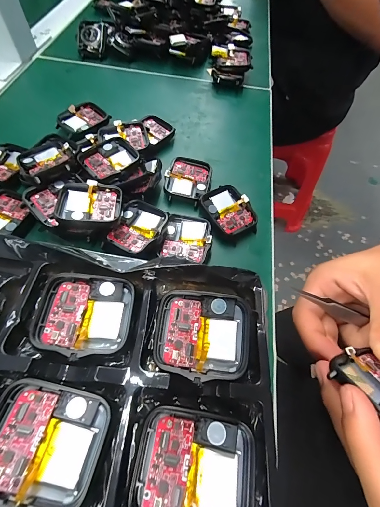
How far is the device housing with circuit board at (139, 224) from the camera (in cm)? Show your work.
Edges: (150, 204), (126, 254)
Real size ≈ 4.0 cm
Size in pixels = √((150 - 126)² + (254 - 204)²) = 55 px
Focal length ≈ 260 px
Depth = focal length × real size / size in pixels = 260 × 4.0 / 55 = 18.9 cm
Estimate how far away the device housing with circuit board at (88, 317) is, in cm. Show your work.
Edges: (32, 317), (131, 317)
Real size ≈ 4.7 cm
Size in pixels = 131 - 32 = 99 px
Depth = focal length × real size / size in pixels = 260 × 4.7 / 99 = 12.3 cm
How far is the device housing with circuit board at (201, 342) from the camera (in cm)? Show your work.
Edges: (154, 336), (249, 336)
Real size ≈ 4.4 cm
Size in pixels = 249 - 154 = 95 px
Depth = focal length × real size / size in pixels = 260 × 4.4 / 95 = 12.0 cm
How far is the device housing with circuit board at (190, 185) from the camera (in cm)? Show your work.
Edges: (164, 176), (210, 186)
Real size ≈ 4.0 cm
Size in pixels = √((210 - 164)² + (186 - 176)²) = 47 px
Depth = focal length × real size / size in pixels = 260 × 4.0 / 47 = 22.1 cm
